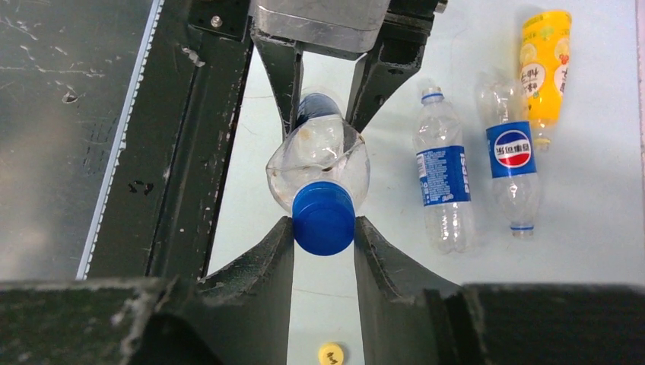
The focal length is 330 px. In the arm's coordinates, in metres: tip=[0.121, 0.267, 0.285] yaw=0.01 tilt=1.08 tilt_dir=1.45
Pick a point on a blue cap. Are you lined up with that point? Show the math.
Blue cap: at (323, 208)
Going straight down, the gripper lands at: (323, 222)
Error right in the image: about -0.003 m
Error up in the image: about 0.004 m
Image right, in the arm's axes = (cos(yaw), sin(yaw)) = (cos(0.01), sin(0.01)) = (1.000, 0.010)
Image up, in the arm's axes = (-sin(yaw), cos(yaw)) = (-0.010, 1.000)
Move = error right * image right + error up * image up = -0.003 * (1.000, 0.010) + 0.004 * (-0.010, 1.000) = (-0.003, 0.004) m
New position = tip + move = (0.121, 0.267) + (-0.003, 0.004) = (0.118, 0.271) m
Distance to move = sqrt((-0.003)^2 + 0.004^2) = 0.005 m
Lined up (within 0.02 m)? 0.005 < 0.02, so yes
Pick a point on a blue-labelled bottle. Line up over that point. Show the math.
Blue-labelled bottle: at (319, 163)
Going straight down, the gripper lands at: (323, 222)
Error right in the image: about 0.005 m
Error up in the image: about 0.035 m
Image right, in the arm's axes = (cos(yaw), sin(yaw)) = (cos(0.01), sin(0.01)) = (1.000, 0.010)
Image up, in the arm's axes = (-sin(yaw), cos(yaw)) = (-0.010, 1.000)
Move = error right * image right + error up * image up = 0.005 * (1.000, 0.010) + 0.035 * (-0.010, 1.000) = (0.005, 0.035) m
New position = tip + move = (0.121, 0.267) + (0.005, 0.035) = (0.126, 0.302) m
Distance to move = sqrt(0.005^2 + 0.035^2) = 0.035 m
Lined up before moving (within 0.02 m)? 0.035 >= 0.02, so no
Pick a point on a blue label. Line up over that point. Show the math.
Blue label: at (440, 161)
Going straight down, the gripper lands at: (323, 222)
Error right in the image: about 0.211 m
Error up in the image: about 0.094 m
Image right, in the arm's axes = (cos(yaw), sin(yaw)) = (cos(0.01), sin(0.01)) = (1.000, 0.010)
Image up, in the arm's axes = (-sin(yaw), cos(yaw)) = (-0.010, 1.000)
Move = error right * image right + error up * image up = 0.211 * (1.000, 0.010) + 0.094 * (-0.010, 1.000) = (0.210, 0.096) m
New position = tip + move = (0.121, 0.267) + (0.210, 0.096) = (0.331, 0.363) m
Distance to move = sqrt(0.210^2 + 0.096^2) = 0.231 m
Lined up before moving (within 0.02 m)? 0.231 >= 0.02, so no
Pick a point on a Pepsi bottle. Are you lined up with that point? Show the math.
Pepsi bottle: at (503, 108)
Going straight down, the gripper lands at: (323, 222)
Error right in the image: about 0.331 m
Error up in the image: about 0.184 m
Image right, in the arm's axes = (cos(yaw), sin(yaw)) = (cos(0.01), sin(0.01)) = (1.000, 0.010)
Image up, in the arm's axes = (-sin(yaw), cos(yaw)) = (-0.010, 1.000)
Move = error right * image right + error up * image up = 0.331 * (1.000, 0.010) + 0.184 * (-0.010, 1.000) = (0.329, 0.187) m
New position = tip + move = (0.121, 0.267) + (0.329, 0.187) = (0.450, 0.454) m
Distance to move = sqrt(0.329^2 + 0.187^2) = 0.378 m
Lined up (within 0.02 m)? 0.378 >= 0.02, so no
